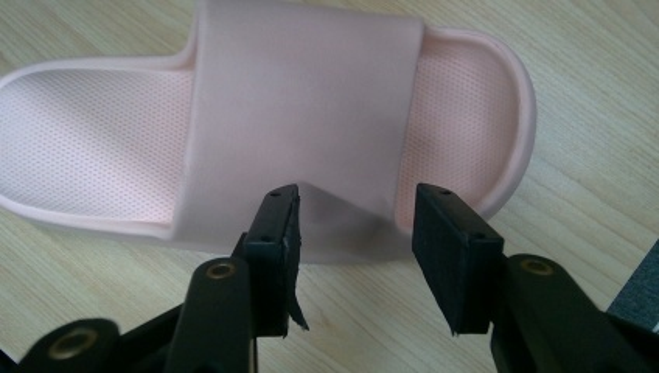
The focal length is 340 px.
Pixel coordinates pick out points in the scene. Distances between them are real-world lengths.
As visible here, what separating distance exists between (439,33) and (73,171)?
0.567ft

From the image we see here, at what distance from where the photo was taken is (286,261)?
74 mm

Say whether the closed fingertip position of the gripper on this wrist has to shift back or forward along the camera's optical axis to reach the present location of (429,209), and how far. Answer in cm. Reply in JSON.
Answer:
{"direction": "back", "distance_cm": 2.1}

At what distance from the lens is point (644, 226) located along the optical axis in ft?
0.545

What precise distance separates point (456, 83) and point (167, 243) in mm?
145

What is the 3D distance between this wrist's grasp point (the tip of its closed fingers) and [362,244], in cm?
2.8

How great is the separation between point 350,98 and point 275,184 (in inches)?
1.51

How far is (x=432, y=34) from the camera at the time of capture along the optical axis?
0.142m

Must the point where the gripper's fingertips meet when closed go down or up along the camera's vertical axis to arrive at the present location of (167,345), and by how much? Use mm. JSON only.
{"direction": "down", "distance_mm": 22}

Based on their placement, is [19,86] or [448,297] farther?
[19,86]

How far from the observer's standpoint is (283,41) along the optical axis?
0.110m

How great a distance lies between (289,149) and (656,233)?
0.186 m

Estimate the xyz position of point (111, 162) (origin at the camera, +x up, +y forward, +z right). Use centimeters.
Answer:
(1.1, 15.1, -9.8)

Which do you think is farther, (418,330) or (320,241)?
(418,330)

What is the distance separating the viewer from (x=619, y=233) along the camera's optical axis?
166mm

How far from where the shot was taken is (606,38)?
0.173m

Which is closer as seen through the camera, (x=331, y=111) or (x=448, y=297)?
(x=448, y=297)

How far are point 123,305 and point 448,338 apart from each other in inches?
6.64

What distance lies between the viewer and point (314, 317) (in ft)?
0.564

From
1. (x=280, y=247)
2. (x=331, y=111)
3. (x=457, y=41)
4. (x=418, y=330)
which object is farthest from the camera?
(x=418, y=330)

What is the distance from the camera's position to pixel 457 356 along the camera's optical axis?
16.7 cm

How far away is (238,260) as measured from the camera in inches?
2.84

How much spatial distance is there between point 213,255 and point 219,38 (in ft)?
0.363

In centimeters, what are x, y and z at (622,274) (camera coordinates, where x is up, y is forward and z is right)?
(-4.3, 16.5, 14.5)

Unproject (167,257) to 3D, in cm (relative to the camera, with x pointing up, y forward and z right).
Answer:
(-3.7, 17.7, -8.5)

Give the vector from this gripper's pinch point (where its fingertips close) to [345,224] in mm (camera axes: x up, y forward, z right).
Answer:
(-6, 14, -2)

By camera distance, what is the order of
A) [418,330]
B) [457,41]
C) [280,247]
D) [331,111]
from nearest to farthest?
[280,247] < [331,111] < [457,41] < [418,330]
